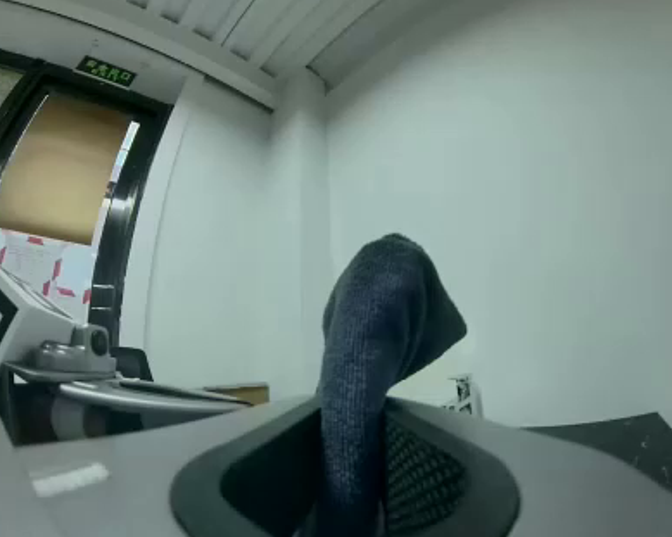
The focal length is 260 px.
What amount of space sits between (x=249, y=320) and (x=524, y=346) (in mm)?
1055

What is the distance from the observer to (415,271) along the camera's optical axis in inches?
4.28

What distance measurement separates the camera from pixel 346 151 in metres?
1.29

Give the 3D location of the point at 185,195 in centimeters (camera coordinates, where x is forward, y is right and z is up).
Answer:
(109.6, -69.3, 33.4)

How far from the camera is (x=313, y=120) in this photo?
4.607 ft

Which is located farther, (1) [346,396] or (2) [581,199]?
(2) [581,199]

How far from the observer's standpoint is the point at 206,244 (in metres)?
1.11

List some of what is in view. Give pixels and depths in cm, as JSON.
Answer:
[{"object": "cloth", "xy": [374, 354], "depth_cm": 9.7}, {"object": "faucet", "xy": [463, 396], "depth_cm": 61.2}]

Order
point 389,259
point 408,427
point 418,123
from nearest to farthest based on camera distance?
point 408,427 < point 389,259 < point 418,123

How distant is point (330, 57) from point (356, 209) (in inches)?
46.07

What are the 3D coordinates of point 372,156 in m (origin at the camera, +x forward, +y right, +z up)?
(1.151, 0.165, 0.524)

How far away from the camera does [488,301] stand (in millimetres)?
692

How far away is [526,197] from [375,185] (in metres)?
0.61

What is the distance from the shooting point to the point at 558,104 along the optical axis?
1.937 ft

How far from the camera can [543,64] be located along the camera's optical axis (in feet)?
2.05

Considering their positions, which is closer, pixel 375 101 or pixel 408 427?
pixel 408 427

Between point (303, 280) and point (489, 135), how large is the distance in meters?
0.88

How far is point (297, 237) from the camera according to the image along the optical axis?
109.1cm
